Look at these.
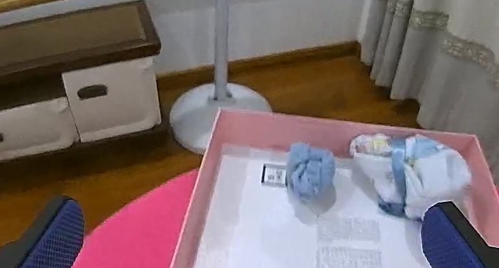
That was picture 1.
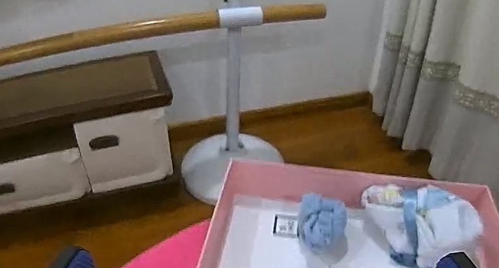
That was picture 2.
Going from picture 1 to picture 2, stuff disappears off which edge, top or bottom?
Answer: Bottom.
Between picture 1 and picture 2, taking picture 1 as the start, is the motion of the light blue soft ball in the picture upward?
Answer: No.
